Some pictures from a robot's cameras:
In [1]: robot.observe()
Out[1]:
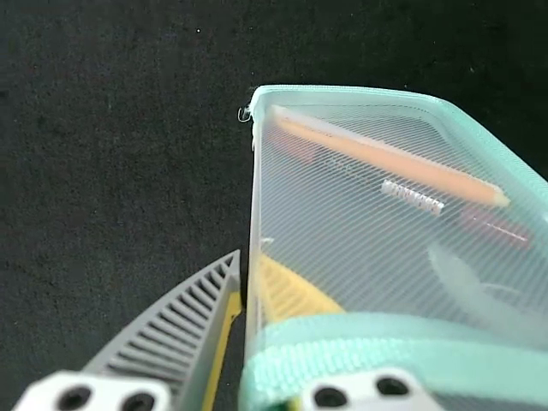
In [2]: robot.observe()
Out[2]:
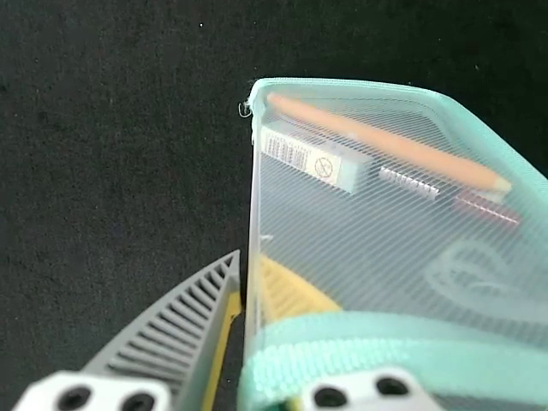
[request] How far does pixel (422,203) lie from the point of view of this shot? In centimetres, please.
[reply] 18 centimeters
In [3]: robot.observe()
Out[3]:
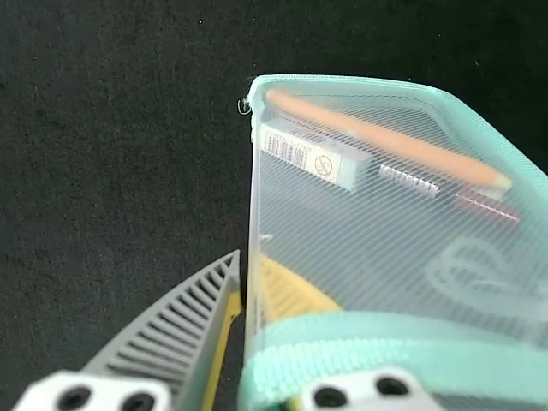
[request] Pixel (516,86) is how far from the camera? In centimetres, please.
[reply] 23 centimeters
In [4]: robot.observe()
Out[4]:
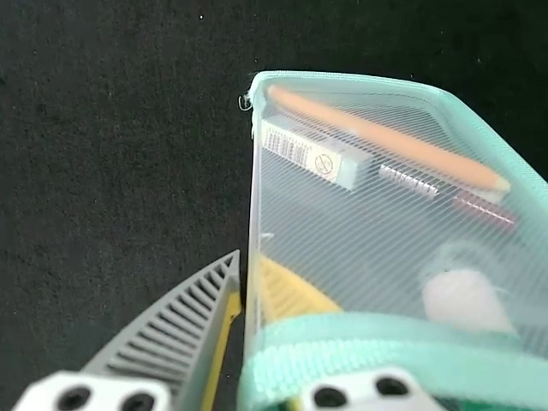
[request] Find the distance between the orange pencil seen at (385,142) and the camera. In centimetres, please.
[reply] 19 centimeters
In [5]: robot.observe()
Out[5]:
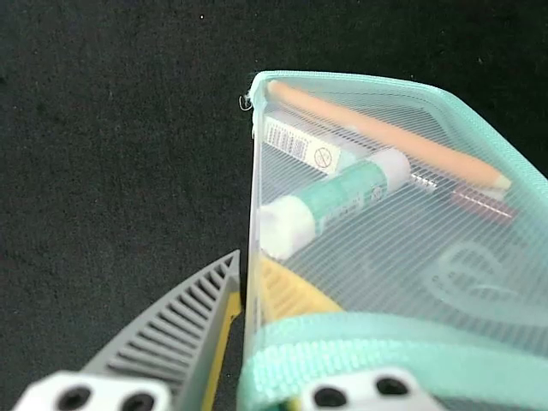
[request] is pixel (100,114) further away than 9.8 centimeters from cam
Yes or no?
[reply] Yes
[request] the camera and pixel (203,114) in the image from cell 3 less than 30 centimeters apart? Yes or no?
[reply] Yes
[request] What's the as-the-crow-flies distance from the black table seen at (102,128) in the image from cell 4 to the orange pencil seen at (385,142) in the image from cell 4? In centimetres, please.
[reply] 17 centimeters
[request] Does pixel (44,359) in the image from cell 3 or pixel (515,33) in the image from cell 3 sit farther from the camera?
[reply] Pixel (44,359) in the image from cell 3
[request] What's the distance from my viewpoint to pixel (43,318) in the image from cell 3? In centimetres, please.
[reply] 27 centimeters
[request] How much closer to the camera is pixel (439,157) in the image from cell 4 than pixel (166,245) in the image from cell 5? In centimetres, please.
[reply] 8 centimeters
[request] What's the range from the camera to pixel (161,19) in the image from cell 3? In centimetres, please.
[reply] 22 centimeters
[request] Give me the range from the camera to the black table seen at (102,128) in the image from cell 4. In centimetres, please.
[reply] 24 centimeters
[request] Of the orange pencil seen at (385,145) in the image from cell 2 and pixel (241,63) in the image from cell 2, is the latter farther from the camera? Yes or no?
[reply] Yes
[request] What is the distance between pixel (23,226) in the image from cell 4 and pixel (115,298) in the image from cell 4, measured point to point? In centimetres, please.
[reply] 8 centimeters
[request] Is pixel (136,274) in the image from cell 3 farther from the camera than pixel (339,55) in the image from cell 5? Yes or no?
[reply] Yes
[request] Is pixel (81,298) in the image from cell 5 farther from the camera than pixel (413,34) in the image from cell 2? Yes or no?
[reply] Yes
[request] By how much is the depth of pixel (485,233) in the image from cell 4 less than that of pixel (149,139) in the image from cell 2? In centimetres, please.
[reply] 8 centimeters
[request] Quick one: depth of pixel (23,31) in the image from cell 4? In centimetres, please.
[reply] 23 centimeters
